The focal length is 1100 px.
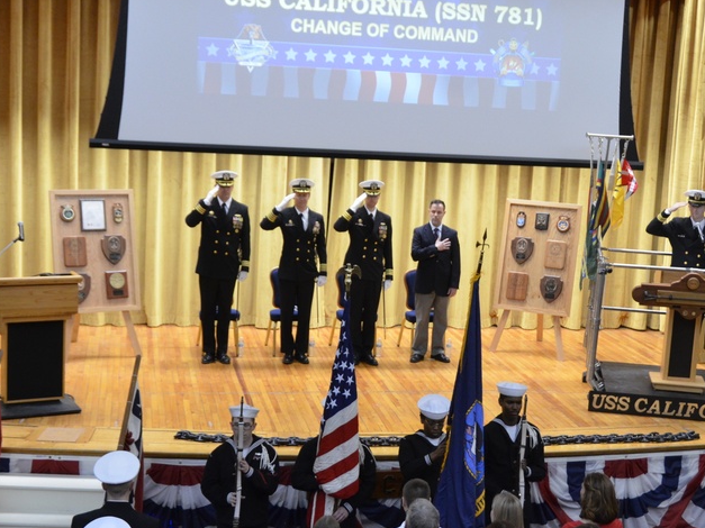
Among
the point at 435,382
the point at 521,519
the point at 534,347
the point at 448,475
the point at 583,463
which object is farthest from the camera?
the point at 534,347

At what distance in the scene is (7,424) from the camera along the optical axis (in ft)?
24.7

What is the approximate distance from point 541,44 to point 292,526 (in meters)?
4.76

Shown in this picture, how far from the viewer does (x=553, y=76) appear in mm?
9566

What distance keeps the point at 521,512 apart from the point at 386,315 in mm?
6665

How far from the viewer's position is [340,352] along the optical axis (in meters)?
6.35

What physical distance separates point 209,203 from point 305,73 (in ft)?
4.51

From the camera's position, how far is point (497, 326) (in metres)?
10.8

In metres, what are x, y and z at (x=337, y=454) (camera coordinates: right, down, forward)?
(-0.08, 1.09, 6.31)

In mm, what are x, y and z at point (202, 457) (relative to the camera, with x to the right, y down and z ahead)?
(-948, 1232, 7051)

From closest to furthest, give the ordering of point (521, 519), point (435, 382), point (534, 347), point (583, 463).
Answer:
point (521, 519), point (583, 463), point (435, 382), point (534, 347)

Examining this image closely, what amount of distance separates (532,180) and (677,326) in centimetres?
366

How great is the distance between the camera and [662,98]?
11828mm

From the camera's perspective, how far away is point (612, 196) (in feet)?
31.1

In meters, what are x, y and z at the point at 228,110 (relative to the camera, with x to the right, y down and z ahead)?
(-1.03, -1.28, 9.21)

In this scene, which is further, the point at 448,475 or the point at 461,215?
the point at 461,215

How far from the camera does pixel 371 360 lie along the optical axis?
975 centimetres

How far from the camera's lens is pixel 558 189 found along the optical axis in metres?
11.9

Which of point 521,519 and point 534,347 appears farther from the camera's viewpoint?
point 534,347

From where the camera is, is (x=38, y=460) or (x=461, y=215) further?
(x=461, y=215)

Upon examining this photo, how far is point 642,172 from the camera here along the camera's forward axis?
11.9 metres

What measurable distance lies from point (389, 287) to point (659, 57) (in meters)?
3.86

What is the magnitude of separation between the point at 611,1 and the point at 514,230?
7.82 ft
